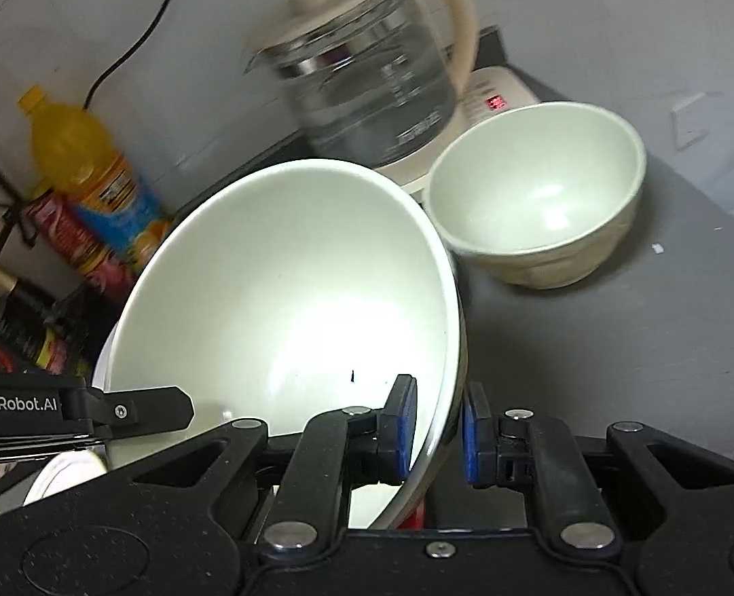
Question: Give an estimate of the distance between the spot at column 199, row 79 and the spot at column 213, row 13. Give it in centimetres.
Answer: 7.5 cm.

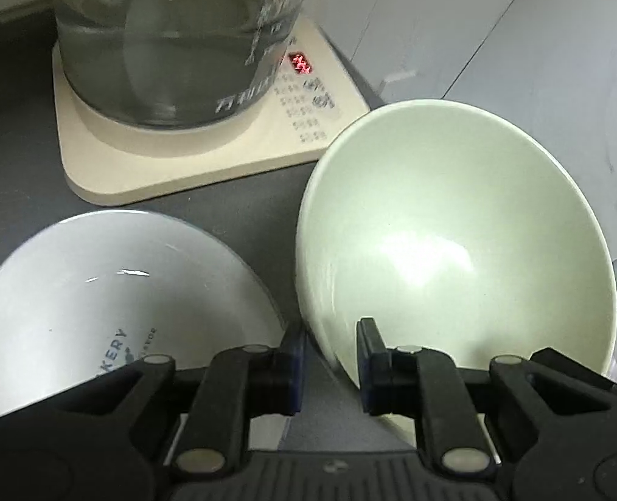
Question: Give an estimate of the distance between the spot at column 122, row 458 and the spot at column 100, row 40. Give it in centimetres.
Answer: 20.1 cm.

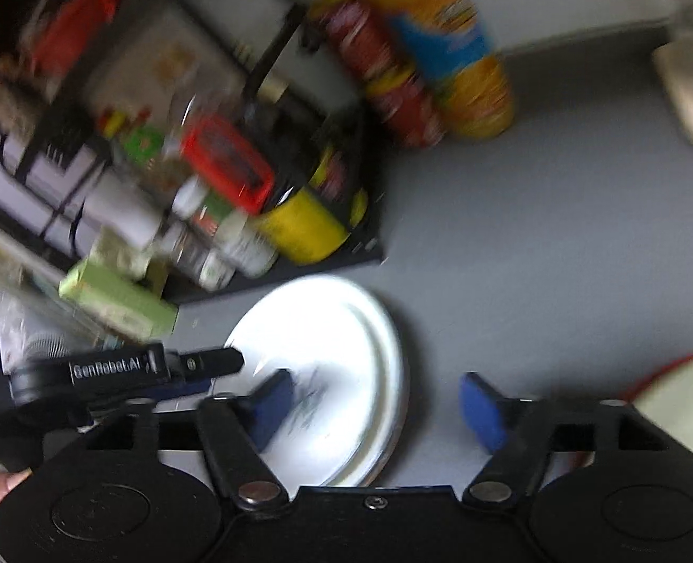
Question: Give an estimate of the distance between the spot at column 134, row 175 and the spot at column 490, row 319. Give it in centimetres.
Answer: 44.6 cm.

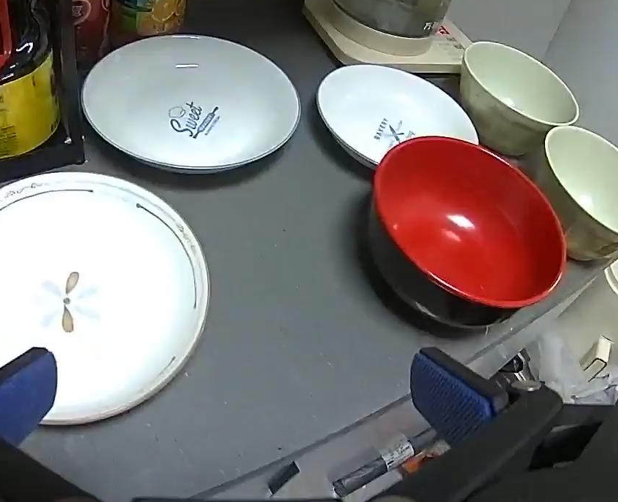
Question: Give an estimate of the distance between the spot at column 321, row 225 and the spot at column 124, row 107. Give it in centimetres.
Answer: 20.8 cm.

